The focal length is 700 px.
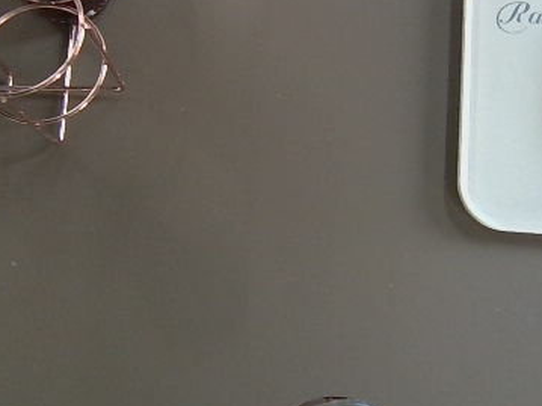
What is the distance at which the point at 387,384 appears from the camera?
49.2cm

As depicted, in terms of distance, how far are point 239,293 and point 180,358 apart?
0.059 meters

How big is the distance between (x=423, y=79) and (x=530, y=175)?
0.108 meters

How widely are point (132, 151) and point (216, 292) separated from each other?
12.0 cm

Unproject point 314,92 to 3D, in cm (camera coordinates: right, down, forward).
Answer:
(3.3, -8.4, 52.7)

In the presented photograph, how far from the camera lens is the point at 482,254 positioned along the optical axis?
0.507 metres

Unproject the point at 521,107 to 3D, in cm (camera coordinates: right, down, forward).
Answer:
(19.0, -7.2, 52.3)

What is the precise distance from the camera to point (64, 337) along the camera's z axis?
1.633 feet

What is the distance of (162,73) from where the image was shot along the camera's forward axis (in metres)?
0.530

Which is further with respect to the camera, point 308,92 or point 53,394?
point 308,92

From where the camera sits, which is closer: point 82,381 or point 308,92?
point 82,381

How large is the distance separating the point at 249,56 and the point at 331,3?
0.077m

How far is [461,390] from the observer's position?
1.613 ft

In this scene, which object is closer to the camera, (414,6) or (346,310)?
(346,310)

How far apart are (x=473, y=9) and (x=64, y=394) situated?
1.349 feet

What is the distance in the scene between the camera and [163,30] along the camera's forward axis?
53.5 cm

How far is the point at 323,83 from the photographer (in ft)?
1.733

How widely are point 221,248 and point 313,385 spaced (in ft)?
0.376

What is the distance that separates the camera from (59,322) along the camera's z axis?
50.0 centimetres

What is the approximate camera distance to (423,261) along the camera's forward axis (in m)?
0.506

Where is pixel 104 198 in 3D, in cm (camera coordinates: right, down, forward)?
(-12.0, -0.4, 51.4)
